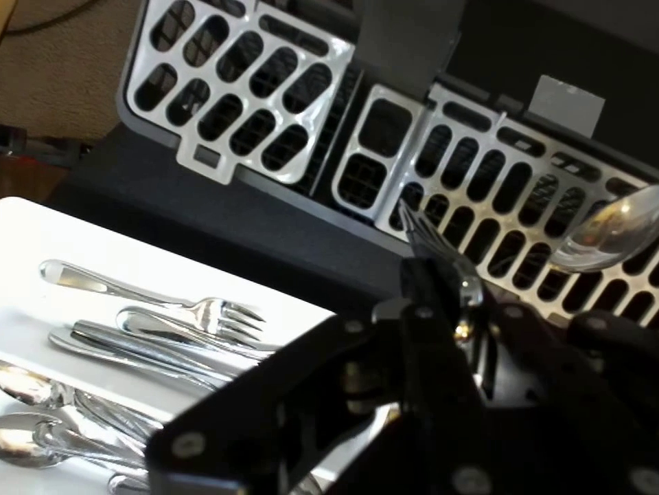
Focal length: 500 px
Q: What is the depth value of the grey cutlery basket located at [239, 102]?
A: Around 22.4 centimeters
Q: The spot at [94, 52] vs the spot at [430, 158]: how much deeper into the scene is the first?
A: Around 91.4 centimeters
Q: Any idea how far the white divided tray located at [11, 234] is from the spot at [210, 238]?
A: Around 12.4 centimeters
